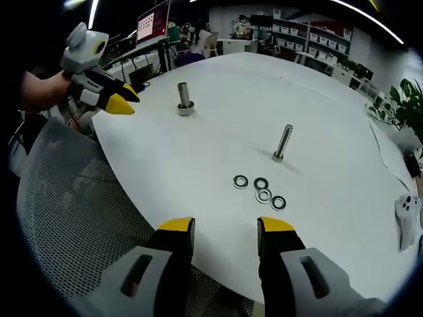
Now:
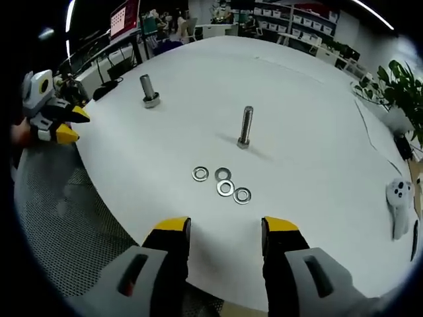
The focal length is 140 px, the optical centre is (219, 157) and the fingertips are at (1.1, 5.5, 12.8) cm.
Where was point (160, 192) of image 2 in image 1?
[200, 196]
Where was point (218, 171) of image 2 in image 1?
[257, 180]
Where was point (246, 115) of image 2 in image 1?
[286, 132]
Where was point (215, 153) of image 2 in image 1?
[252, 164]
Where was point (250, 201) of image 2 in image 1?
[284, 208]
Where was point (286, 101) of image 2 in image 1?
[310, 121]
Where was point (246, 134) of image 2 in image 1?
[282, 149]
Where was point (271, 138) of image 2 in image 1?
[301, 154]
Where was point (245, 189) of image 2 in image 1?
[281, 198]
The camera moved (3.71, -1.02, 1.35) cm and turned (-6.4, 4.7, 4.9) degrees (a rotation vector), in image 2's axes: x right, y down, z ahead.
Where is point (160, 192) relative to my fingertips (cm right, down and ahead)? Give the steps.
In image 1: (200, 196)
Lens distortion: too large to triangulate
Depth by eye ≈ 15.5 cm
Right of the camera ≈ -7.1 cm
Down from the camera ≈ 4.2 cm
Offset = (right, down, depth) − fingertips = (-7.1, 4.2, 15.5) − (1.1, 5.5, 12.8) = (-8.2, -1.3, 2.7) cm
Is that point where the fingertips would close? no
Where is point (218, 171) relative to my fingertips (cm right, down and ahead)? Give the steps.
In image 1: (257, 180)
Lens distortion: small
Without the rotation = (257, 180) rotated by (6.4, -4.7, -4.9) degrees = (246, 161)
Shift in x = 246 − 218 = 28 px
Pixels from centre = 246 − 219 = 27 px
Depth = (focal length × move right − pixels from centre × move ahead) / shift = (140 × 3.71 − 27 × 1.35) / 28 = (519.4 − 36.45) / 28 = 482.95 / 28 = 17.2 cm
Right of the camera = (x − centre x) × depth / focal length = (218 − 219) × 17.2 / 140 = -0.1 cm
Down from the camera = (y − centre y) × depth / focal length = (171 − 157) × 17.2 / 140 = 1.7 cm
Offset = (right, down, depth) − fingertips = (-0.1, 1.7, 17.2) − (1.1, 5.5, 12.8) = (-1.2, -3.8, 4.4) cm
Is that point where the fingertips would close? no
